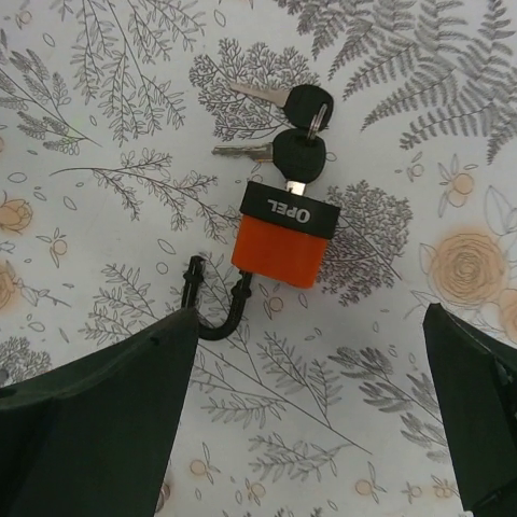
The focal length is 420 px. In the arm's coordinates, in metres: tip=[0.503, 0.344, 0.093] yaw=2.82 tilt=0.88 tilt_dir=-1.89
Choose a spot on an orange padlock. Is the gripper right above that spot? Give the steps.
Orange padlock: pixel (287, 228)
Going straight down, the gripper lands at: (314, 302)
Error right in the picture ≈ -0.012 m
Error up in the picture ≈ 0.035 m
Picture right, in the arm's axes = (cos(yaw), sin(yaw)) = (cos(2.82), sin(2.82)) = (-0.949, 0.316)
Picture up, in the arm's axes = (-sin(yaw), cos(yaw)) = (-0.316, -0.949)
Move = error right × picture right + error up × picture up = -0.012 × (-0.949, 0.316) + 0.035 × (-0.316, -0.949) = (0.000, -0.037) m
Target = tip + move = (0.503, 0.344) + (0.000, -0.037) = (0.503, 0.307) m
Length of the move = √(0.000² + (-0.037)²) = 0.037 m
Lined up (within 0.02 m)? 0.037 ≥ 0.02, so no
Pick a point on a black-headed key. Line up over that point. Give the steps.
Black-headed key: pixel (301, 102)
Going straight down, the gripper lands at: (314, 302)
Error right in the picture ≈ -0.006 m
Error up in the picture ≈ 0.100 m
Picture right, in the arm's axes = (cos(yaw), sin(yaw)) = (cos(2.82), sin(2.82)) = (-0.949, 0.316)
Picture up, in the arm's axes = (-sin(yaw), cos(yaw)) = (-0.316, -0.949)
Move = error right × picture right + error up × picture up = -0.006 × (-0.949, 0.316) + 0.100 × (-0.316, -0.949) = (-0.026, -0.097) m
Target = tip + move = (0.503, 0.344) + (-0.026, -0.097) = (0.477, 0.247) m
Length of the move = √((-0.026)² + (-0.097)²) = 0.100 m
Lined up before moving (within 0.02 m)? 0.100 ≥ 0.02, so no
